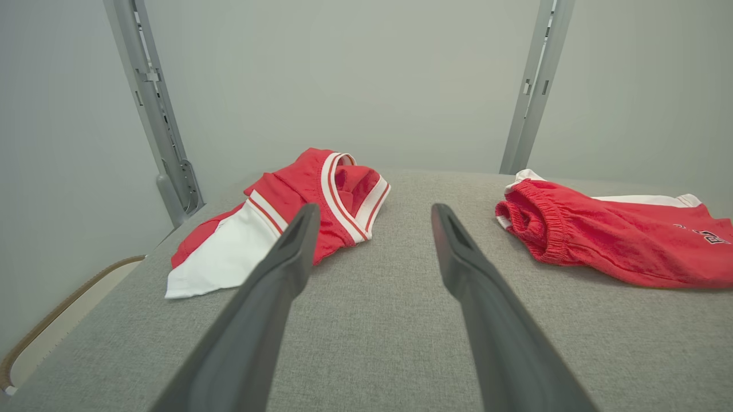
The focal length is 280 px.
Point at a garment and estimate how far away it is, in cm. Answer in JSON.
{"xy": [227, 245], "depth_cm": 29.4}
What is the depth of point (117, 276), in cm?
57.9
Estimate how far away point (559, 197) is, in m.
0.31
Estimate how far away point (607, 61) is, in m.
0.66
